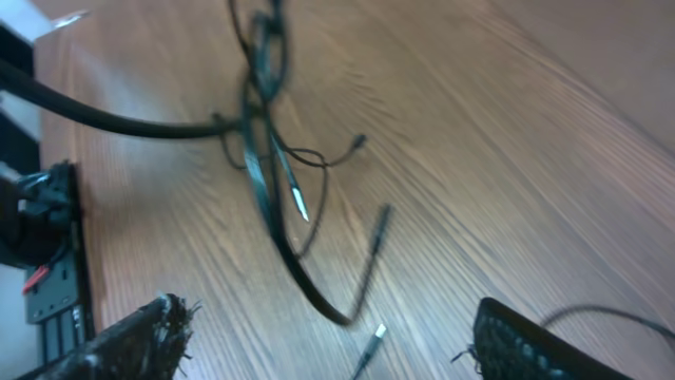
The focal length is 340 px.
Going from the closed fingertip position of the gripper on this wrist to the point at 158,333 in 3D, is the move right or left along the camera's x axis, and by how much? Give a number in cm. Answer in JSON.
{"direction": "left", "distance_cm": 4.0}

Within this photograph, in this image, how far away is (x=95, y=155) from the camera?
0.57 metres

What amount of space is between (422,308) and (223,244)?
0.27m

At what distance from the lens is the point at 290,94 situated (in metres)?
0.56

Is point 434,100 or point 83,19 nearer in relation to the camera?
point 434,100

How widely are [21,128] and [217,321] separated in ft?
1.73

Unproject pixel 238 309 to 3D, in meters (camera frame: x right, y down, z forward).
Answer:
(-0.117, 0.150, 0.421)

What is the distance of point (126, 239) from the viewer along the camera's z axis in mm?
491

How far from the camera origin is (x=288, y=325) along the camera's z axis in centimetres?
40.3

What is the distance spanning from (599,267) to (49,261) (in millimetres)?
686

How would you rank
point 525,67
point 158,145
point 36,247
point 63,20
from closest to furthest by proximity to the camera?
point 36,247 < point 525,67 < point 158,145 < point 63,20

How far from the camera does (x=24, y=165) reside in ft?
1.87

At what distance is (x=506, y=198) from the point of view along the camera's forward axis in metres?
0.43

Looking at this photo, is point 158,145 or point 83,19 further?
point 83,19

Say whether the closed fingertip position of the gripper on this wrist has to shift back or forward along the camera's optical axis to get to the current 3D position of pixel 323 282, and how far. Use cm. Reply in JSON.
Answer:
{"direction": "forward", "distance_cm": 32.3}

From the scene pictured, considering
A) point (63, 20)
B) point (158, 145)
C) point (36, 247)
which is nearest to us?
point (36, 247)

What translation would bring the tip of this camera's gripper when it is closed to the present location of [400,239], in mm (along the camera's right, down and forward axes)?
(82, 28, 331)

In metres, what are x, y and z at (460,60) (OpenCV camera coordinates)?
(0.197, -0.199, 0.532)

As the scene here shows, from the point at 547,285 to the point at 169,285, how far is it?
461 millimetres

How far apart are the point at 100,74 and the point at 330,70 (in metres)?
0.46

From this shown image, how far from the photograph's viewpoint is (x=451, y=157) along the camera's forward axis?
462 mm

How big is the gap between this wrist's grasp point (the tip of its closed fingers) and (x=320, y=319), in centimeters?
32.8

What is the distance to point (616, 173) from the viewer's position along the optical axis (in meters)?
0.42

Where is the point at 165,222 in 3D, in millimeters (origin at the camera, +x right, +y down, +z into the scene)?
(-244, 49, 492)

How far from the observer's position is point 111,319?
441mm

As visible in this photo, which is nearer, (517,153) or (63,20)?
(517,153)

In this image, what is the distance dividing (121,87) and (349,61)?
16.87 inches
